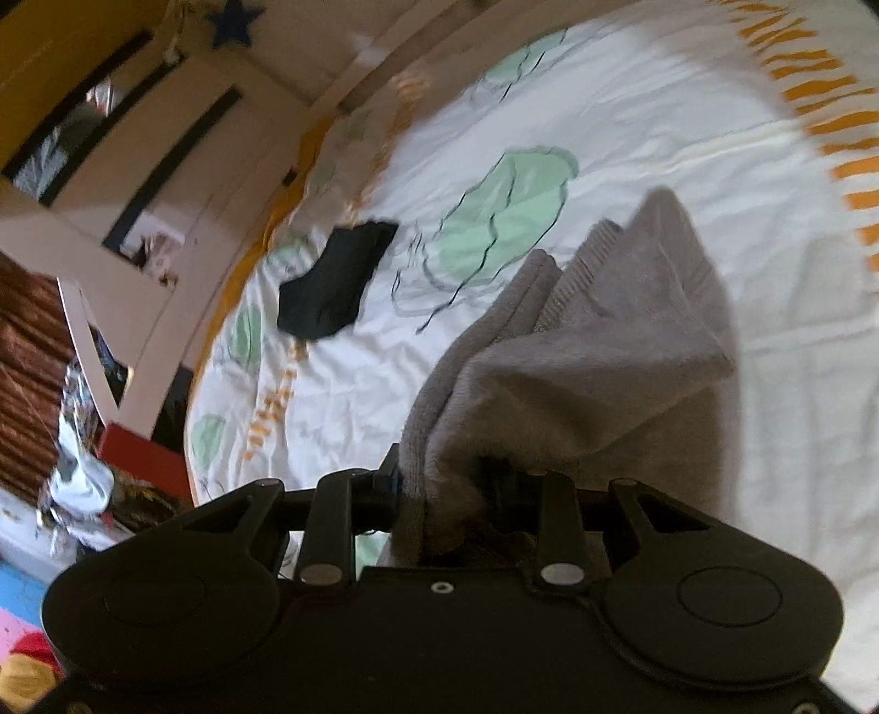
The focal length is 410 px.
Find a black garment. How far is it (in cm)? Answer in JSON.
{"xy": [330, 280], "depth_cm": 64.2}
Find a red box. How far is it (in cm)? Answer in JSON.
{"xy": [143, 456], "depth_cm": 84.9}
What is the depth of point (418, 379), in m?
0.422
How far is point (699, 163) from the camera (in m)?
0.276
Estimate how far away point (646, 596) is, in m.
0.047
